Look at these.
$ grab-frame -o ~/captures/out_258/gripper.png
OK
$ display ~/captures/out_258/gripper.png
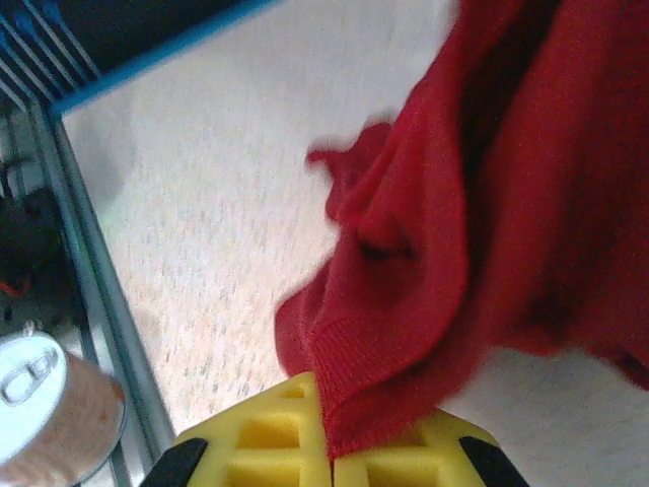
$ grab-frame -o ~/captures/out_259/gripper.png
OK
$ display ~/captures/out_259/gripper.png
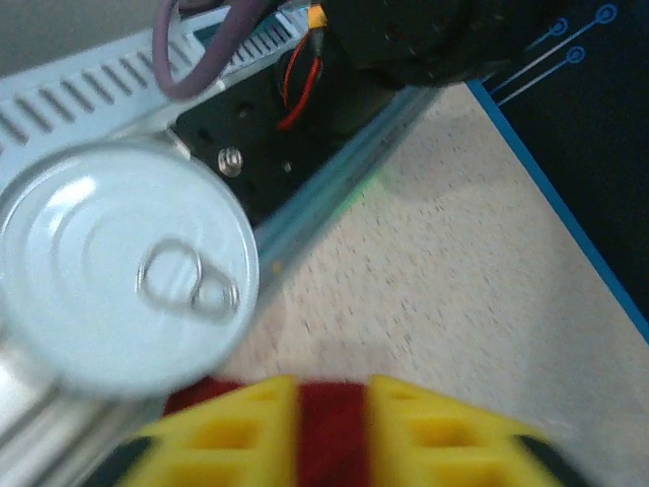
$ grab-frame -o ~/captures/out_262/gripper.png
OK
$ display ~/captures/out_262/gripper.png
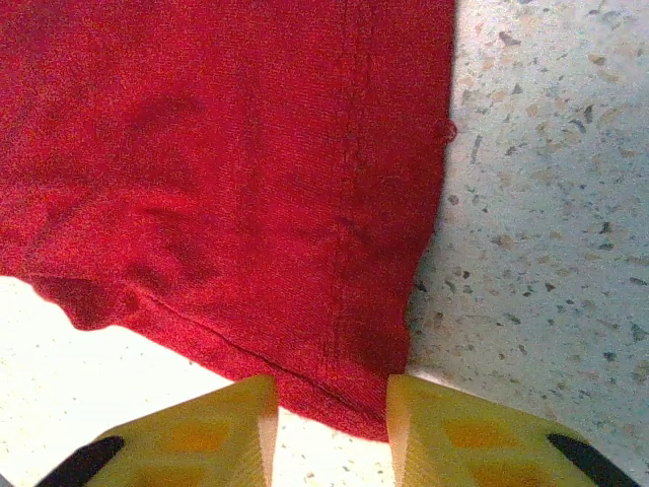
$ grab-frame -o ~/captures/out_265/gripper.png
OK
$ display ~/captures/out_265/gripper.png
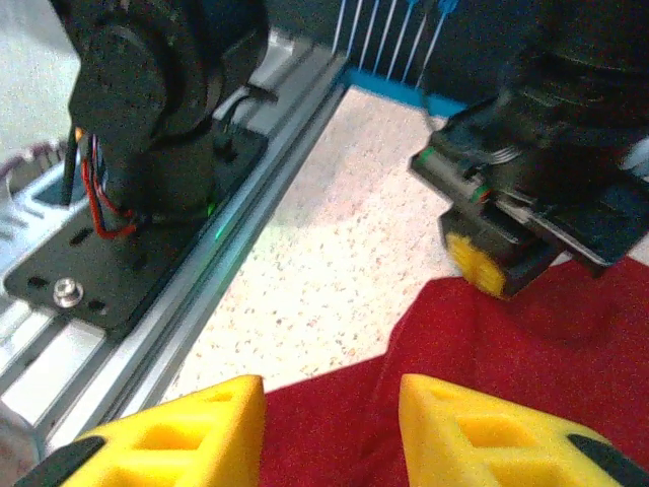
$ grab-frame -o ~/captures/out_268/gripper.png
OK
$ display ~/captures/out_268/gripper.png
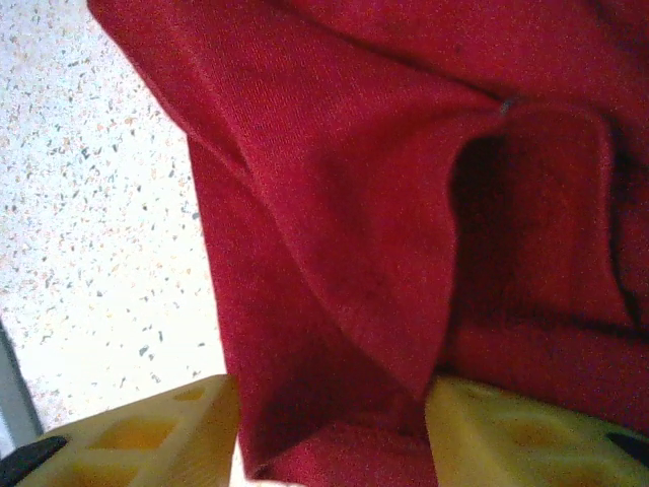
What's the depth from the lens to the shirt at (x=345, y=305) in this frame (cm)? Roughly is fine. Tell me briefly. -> 9 cm.
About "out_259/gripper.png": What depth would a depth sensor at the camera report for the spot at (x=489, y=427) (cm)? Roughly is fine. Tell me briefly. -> About 7 cm.
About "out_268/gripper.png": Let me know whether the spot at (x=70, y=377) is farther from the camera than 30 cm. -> no
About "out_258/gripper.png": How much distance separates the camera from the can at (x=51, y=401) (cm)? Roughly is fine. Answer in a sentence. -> Its depth is about 21 cm.
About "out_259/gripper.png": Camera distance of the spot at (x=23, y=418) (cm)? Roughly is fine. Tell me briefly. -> Maybe 13 cm.
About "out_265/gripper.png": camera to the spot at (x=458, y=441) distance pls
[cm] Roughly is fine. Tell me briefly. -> 6 cm or so.
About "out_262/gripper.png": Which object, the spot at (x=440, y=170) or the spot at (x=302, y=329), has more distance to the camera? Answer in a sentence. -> The farther one is the spot at (x=302, y=329).
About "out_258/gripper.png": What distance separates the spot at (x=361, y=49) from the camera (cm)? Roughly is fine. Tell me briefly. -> Roughly 46 cm.
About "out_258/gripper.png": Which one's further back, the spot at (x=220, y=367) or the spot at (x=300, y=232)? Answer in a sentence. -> The spot at (x=300, y=232) is further.
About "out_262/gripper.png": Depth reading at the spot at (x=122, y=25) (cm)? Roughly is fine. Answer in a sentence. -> Its depth is about 12 cm.
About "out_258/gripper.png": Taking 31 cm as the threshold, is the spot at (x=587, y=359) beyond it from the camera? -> no
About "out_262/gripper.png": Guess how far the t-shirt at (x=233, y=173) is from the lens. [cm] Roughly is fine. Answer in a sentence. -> It's roughly 11 cm from the lens.
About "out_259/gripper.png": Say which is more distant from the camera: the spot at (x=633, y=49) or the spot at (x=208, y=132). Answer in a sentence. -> I think the spot at (x=633, y=49).
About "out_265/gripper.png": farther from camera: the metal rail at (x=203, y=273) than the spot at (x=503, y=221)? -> yes
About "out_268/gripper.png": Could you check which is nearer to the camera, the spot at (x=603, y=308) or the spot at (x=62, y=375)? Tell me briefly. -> The spot at (x=603, y=308), it seems.
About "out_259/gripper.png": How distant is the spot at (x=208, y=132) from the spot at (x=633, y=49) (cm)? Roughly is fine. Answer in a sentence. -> It comes to 45 cm.
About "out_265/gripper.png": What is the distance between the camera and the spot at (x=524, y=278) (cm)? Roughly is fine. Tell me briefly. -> Looks like 19 cm.
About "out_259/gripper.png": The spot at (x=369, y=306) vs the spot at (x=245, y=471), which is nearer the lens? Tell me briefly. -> the spot at (x=245, y=471)
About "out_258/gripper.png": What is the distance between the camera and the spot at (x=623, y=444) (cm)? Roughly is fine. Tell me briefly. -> Close to 20 cm.
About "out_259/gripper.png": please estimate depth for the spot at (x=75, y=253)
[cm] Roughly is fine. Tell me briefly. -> Roughly 10 cm from the viewpoint.
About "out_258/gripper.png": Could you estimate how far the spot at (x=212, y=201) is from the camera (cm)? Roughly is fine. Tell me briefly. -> 36 cm or so.
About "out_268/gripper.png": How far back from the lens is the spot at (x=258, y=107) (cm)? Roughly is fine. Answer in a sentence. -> The depth is 9 cm.
